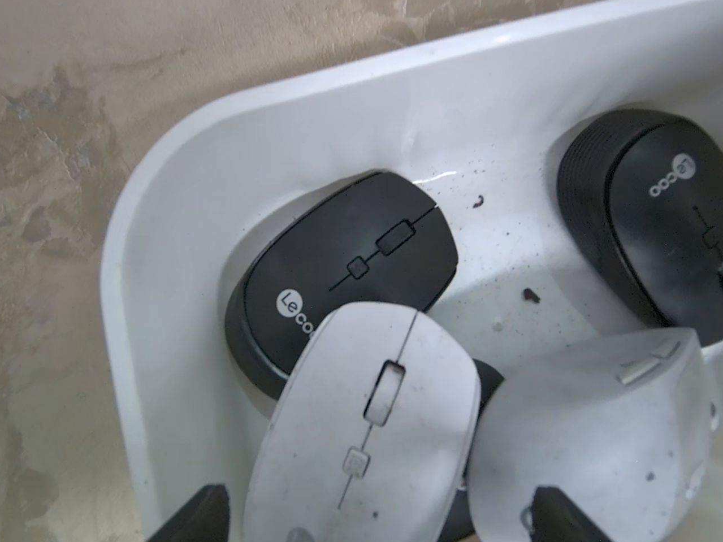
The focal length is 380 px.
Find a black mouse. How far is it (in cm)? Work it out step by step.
Location: (347, 255)
Edges: (226, 341), (442, 214)
Size in pixels = sqrt((442 - 226)^2 + (341 - 214)^2) = 251 px
Physical size ≈ 9.2 cm
Depth = focal length * physical size / size in pixels = 380 * 9.2 / 251 = 13.9 cm
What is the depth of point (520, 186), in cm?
16.6
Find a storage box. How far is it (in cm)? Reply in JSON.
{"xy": [118, 313], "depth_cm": 9.6}
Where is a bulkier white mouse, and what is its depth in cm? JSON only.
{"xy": [594, 443], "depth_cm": 11.3}
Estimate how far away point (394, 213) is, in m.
0.145
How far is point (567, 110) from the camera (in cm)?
15.2
